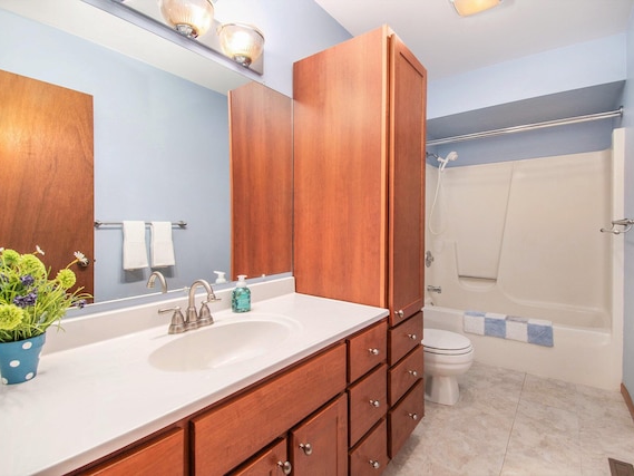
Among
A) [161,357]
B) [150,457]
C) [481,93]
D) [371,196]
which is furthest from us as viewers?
[481,93]

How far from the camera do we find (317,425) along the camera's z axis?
95 cm

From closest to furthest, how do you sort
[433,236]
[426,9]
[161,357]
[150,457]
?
[150,457] < [161,357] < [426,9] < [433,236]

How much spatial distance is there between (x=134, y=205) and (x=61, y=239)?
0.23 meters

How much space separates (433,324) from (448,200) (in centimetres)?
134

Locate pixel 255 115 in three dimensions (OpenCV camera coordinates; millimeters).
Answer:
(-289, -584, 1490)

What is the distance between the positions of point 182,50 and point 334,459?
1.58 m

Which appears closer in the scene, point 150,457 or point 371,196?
point 150,457

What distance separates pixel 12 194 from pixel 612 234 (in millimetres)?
3351

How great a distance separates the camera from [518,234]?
2.93 m

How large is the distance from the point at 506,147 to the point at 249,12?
8.87 feet

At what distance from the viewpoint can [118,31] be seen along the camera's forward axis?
104 cm

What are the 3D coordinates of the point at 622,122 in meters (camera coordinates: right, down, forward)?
(2.17, -0.82, 2.14)

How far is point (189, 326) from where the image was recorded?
1085 mm

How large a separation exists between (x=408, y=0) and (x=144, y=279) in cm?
199

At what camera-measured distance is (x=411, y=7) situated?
182 centimetres

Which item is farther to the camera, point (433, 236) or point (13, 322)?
point (433, 236)

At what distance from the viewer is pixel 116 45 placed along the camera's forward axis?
1.03 metres

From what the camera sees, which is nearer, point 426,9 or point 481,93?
point 426,9

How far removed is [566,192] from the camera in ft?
8.86

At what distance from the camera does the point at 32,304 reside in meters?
0.72

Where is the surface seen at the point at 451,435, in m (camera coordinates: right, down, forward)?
(0.75, 1.10, 1.71)

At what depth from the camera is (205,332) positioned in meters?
1.09
